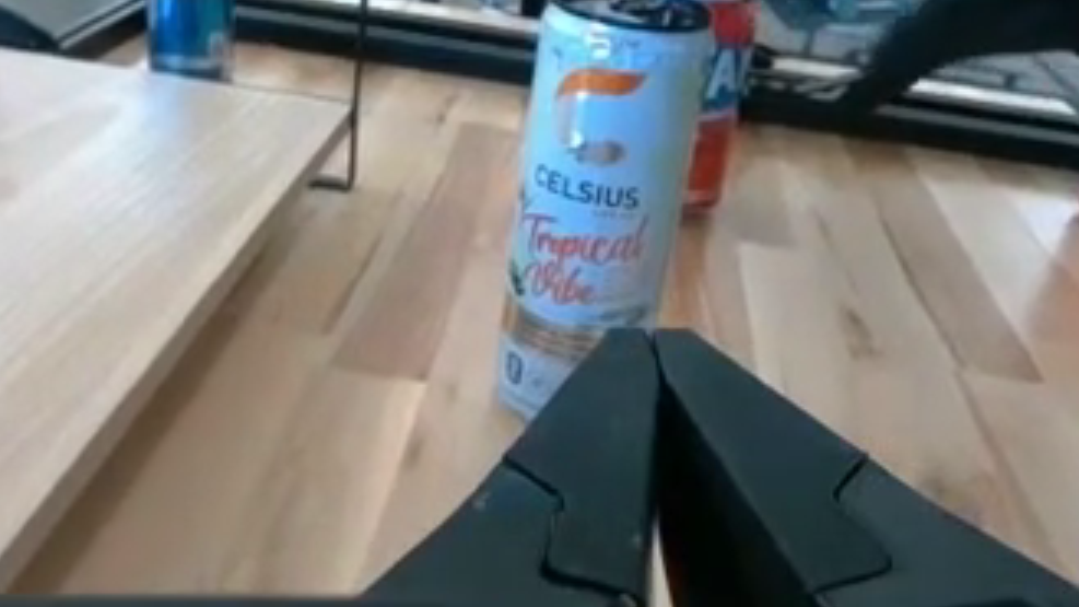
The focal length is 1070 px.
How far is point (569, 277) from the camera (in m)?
0.358
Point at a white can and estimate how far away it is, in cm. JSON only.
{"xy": [595, 205], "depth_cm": 34.6}
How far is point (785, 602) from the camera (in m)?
0.064
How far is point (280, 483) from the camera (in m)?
0.349
